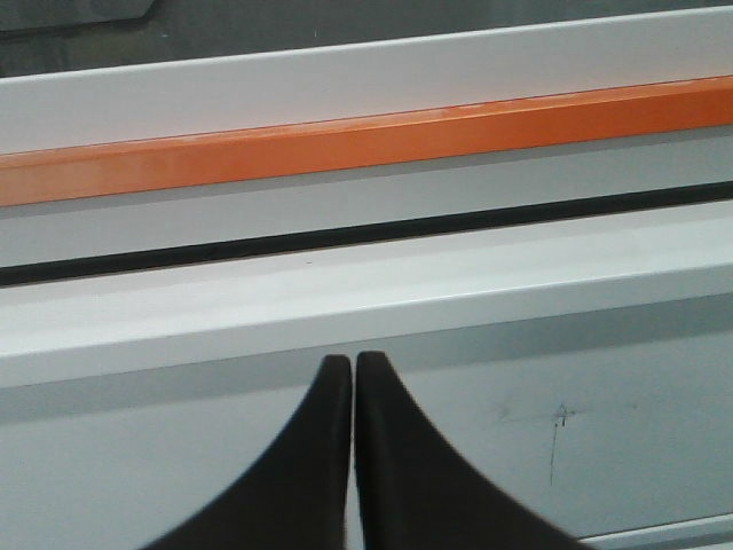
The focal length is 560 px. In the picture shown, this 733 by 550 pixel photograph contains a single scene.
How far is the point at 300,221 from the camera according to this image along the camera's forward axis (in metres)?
0.32

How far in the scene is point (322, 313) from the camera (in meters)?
0.28

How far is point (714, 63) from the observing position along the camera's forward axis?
30.8cm

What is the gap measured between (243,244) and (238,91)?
0.09m

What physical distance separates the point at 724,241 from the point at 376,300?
0.19 m

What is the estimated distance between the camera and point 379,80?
294mm

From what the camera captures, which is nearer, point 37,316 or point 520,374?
point 37,316

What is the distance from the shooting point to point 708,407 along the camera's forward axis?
345 millimetres

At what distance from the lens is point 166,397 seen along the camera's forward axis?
29.6 cm

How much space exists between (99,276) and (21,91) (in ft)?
0.32

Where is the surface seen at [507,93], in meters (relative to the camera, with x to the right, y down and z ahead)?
(0.084, -0.085, 0.304)

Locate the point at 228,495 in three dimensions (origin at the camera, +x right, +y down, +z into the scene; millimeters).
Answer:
(-15, 30, 70)

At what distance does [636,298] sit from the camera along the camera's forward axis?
0.972ft

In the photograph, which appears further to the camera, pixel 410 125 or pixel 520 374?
pixel 520 374

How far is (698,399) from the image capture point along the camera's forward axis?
0.34 m

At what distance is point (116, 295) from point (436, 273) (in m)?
0.17

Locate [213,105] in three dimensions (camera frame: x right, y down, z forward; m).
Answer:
(-0.070, -0.074, 0.290)

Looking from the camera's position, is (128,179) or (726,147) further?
(726,147)

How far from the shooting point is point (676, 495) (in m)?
0.38

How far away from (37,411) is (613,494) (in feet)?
1.14

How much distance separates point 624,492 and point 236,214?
0.30 metres
